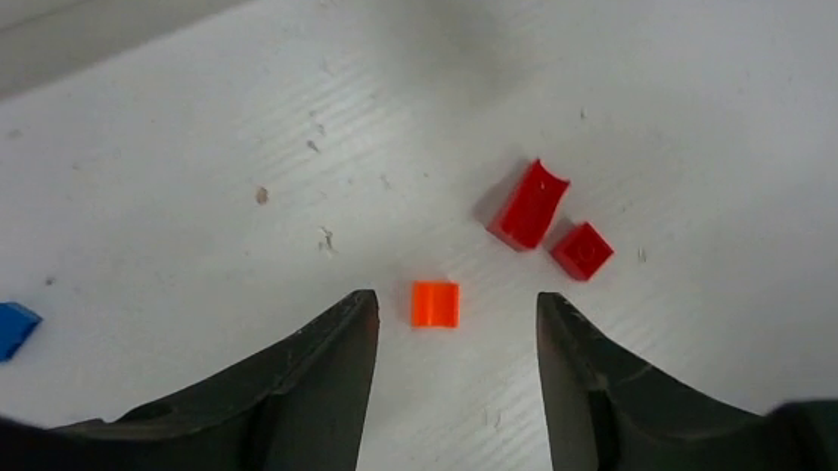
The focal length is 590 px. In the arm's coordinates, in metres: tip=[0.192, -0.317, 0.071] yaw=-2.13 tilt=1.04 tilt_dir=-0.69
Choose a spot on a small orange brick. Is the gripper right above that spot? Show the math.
Small orange brick: at (434, 303)
Spot straight below the gripper: (433, 309)
Gap right in the image ≈ 0.001 m
Gap up in the image ≈ 0.002 m
Image right, in the arm's axes = (cos(yaw), sin(yaw)) = (cos(-2.13), sin(-2.13)) = (-0.531, -0.848)
Image up, in the arm's axes = (-sin(yaw), cos(yaw)) = (0.848, -0.531)
Move = gap right × image right + gap up × image up = 0.001 × (-0.531, -0.848) + 0.002 × (0.848, -0.531) = (0.001, -0.002) m
Goal = tip + move = (0.192, -0.317) + (0.001, -0.002) = (0.193, -0.319) m
Length of the move = √(0.001² + (-0.002)²) = 0.002 m
Lined up (within 0.02 m)? 0.002 < 0.02, so yes
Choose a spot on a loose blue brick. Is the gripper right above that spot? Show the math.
Loose blue brick: at (11, 324)
Spot straight below the gripper: (433, 309)
Gap right in the image ≈ -0.130 m
Gap up in the image ≈ -0.005 m
Image right, in the arm's axes = (cos(yaw), sin(yaw)) = (cos(-2.13), sin(-2.13)) = (-0.531, -0.848)
Image up, in the arm's axes = (-sin(yaw), cos(yaw)) = (0.848, -0.531)
Move = gap right × image right + gap up × image up = -0.130 × (-0.531, -0.848) + (-0.005) × (0.848, -0.531) = (0.065, 0.113) m
Goal = tip + move = (0.192, -0.317) + (0.065, 0.113) = (0.257, -0.204) m
Length of the move = √(0.065² + 0.113²) = 0.130 m
Lined up (within 0.02 m)? 0.130 ≥ 0.02, so no
